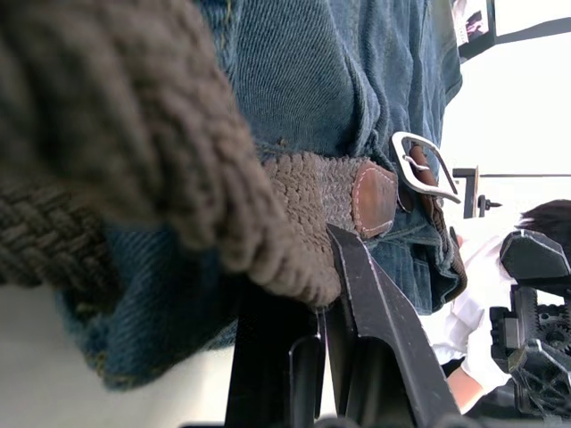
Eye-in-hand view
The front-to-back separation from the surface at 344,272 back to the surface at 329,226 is 2 cm.
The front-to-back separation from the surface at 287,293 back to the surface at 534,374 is 12 cm.
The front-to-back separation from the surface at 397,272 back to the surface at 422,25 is 9 cm.
